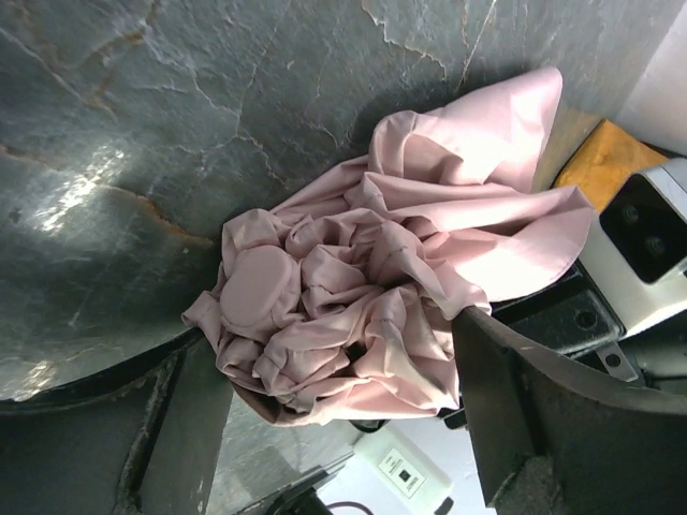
Question: What is the distance that the fingertips are from the pink fabric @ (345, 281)? Roughly is fine. Spell it out.
Answer: thirty-three millimetres

